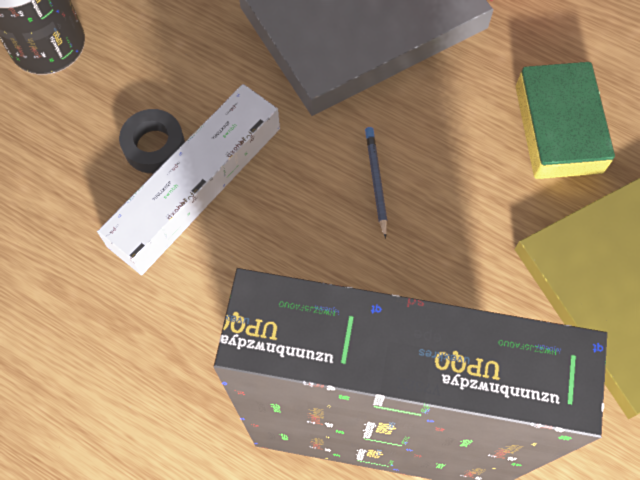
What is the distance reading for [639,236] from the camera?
71.1 centimetres

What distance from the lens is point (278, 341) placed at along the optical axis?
1.353 feet

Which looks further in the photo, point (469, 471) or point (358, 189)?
point (358, 189)

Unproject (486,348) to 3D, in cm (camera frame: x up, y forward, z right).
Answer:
(-5.4, 41.1, 8.2)

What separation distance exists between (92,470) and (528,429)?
390 millimetres

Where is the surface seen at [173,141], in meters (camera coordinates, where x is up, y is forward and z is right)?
(0.089, 0.750, -0.132)

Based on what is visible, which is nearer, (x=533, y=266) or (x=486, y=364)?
(x=486, y=364)

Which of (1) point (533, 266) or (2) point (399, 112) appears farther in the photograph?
(2) point (399, 112)

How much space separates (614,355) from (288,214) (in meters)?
0.299

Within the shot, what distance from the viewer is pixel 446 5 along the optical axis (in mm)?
790

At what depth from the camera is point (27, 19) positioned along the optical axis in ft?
2.356

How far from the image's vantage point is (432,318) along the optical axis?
41.7 cm

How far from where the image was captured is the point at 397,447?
53.7 cm

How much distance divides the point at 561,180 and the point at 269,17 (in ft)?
1.020

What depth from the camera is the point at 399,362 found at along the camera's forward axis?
0.408 meters

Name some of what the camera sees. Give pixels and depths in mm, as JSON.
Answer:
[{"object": "box", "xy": [406, 380], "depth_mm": 405}]

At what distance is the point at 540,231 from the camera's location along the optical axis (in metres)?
0.713

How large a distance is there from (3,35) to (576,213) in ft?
1.739
